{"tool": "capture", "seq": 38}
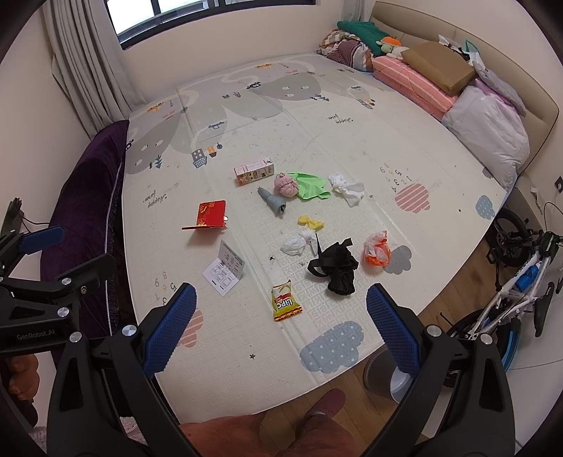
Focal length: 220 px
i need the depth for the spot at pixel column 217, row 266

54.1 cm

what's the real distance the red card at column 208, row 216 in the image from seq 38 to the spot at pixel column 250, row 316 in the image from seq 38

30.8 cm

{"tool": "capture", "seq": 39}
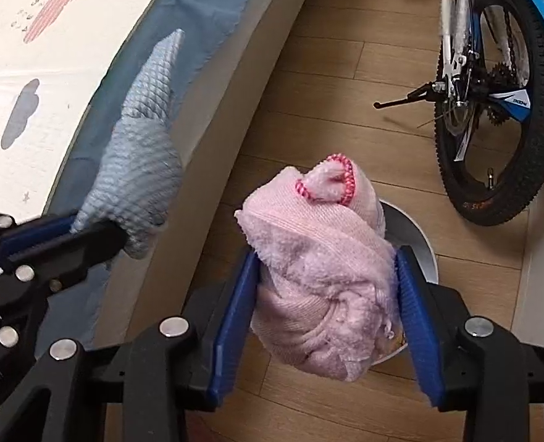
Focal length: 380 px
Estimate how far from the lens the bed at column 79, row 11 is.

45.7 cm

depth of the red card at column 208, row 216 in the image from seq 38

60.7 cm

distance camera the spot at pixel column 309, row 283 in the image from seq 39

10.4 cm

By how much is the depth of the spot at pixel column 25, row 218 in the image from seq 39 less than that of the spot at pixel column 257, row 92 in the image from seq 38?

65.0 cm

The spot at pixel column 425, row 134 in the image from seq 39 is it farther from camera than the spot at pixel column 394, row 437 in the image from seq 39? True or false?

true

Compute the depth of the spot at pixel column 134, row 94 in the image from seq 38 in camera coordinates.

103.0 cm

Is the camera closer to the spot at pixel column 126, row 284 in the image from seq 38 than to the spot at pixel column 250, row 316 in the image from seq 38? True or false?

false

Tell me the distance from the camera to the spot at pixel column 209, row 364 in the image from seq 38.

42.1 cm

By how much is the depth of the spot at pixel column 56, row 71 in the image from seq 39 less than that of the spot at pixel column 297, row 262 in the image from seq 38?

12.6 cm

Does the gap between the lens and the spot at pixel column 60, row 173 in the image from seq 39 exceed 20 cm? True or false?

true

